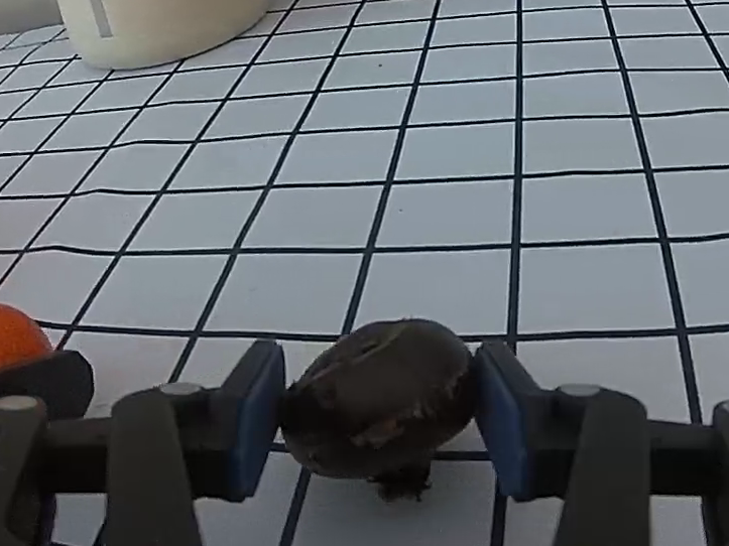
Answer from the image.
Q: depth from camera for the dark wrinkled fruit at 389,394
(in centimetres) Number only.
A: 12.5
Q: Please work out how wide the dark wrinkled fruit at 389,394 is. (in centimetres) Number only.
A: 2.7
